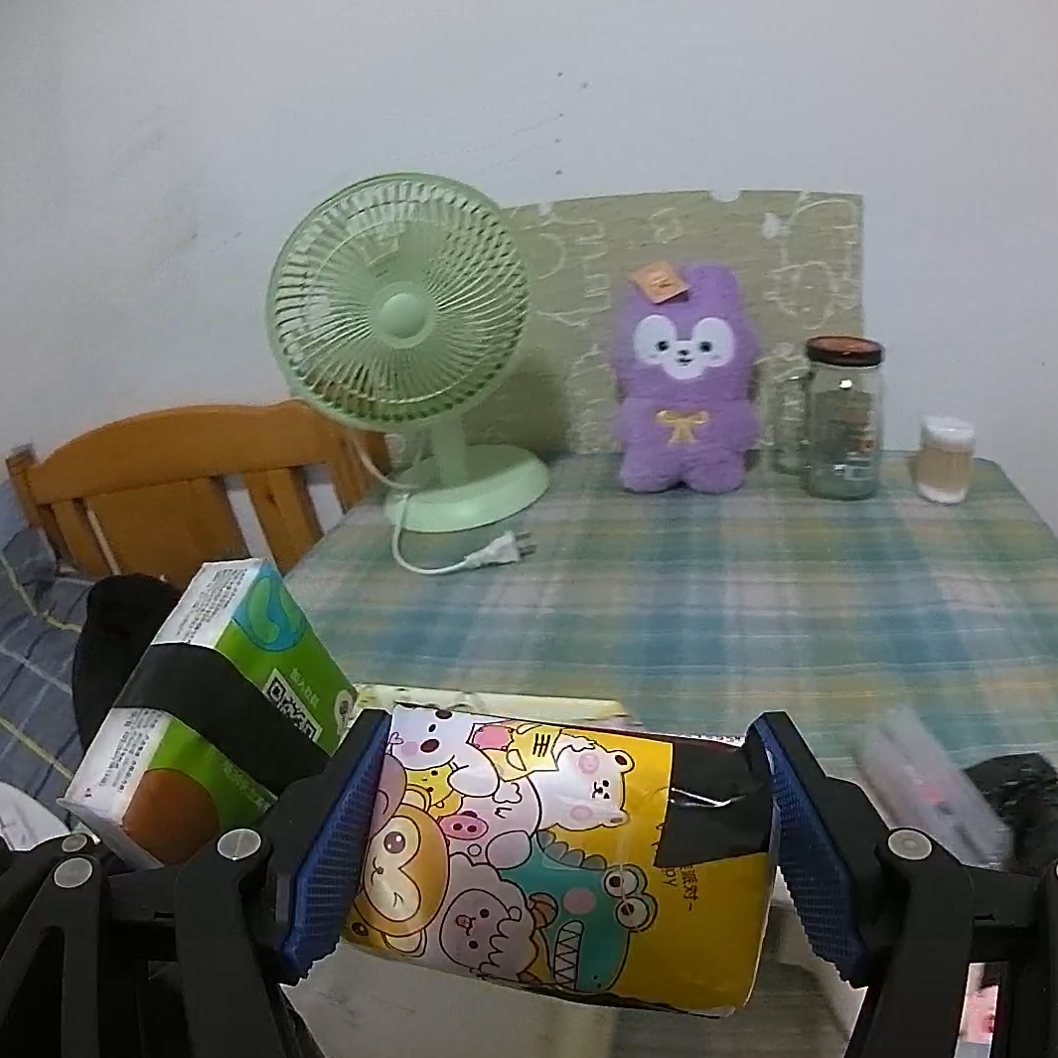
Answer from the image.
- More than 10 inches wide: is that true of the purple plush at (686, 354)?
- No.
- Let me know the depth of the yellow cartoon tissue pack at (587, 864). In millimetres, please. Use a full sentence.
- Looking through the camera, the yellow cartoon tissue pack at (587, 864) is about 84 millimetres away.
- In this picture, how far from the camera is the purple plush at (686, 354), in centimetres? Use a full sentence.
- The depth of the purple plush at (686, 354) is 52.6 centimetres.
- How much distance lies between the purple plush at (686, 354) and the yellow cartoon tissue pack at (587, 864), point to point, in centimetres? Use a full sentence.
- A straight line from the purple plush at (686, 354) to the yellow cartoon tissue pack at (587, 864) would be 51.0 centimetres long.
